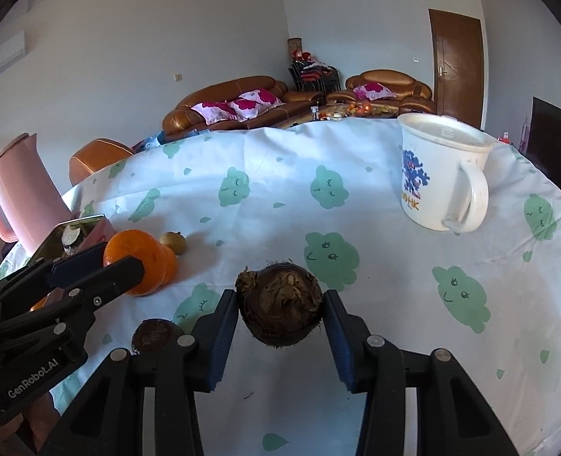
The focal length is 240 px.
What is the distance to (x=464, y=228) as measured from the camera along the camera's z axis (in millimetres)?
150

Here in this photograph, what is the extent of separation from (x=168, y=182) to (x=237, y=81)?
10.185 feet

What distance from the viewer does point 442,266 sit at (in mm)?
162

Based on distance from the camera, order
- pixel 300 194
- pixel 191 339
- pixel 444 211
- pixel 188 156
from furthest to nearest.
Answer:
1. pixel 188 156
2. pixel 300 194
3. pixel 444 211
4. pixel 191 339

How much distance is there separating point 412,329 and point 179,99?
305.2 cm

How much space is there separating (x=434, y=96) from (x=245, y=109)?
3027 mm

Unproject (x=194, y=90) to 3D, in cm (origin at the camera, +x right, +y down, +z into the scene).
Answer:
(-107.7, -174.6, 246.0)

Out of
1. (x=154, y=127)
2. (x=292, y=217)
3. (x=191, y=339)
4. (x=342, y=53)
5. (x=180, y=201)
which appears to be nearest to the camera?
(x=191, y=339)

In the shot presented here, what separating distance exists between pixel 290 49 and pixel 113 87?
3.225 meters

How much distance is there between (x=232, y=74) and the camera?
9.152ft

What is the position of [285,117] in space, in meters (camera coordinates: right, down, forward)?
(0.057, -1.293, 2.522)

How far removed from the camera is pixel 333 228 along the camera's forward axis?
22.0cm

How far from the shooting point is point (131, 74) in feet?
5.779

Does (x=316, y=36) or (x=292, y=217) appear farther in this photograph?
(x=316, y=36)

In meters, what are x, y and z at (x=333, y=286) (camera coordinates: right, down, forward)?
(0.040, 0.043, 0.168)

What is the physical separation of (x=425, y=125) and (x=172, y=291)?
0.283 metres

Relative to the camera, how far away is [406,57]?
2592 millimetres

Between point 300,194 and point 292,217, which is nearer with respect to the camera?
point 292,217

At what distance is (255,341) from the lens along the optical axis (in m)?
0.142

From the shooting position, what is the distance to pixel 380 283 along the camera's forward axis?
16.2cm

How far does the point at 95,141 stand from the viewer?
1.071 m

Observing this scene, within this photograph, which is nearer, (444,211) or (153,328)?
(153,328)

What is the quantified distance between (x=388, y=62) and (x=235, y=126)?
2.894 meters
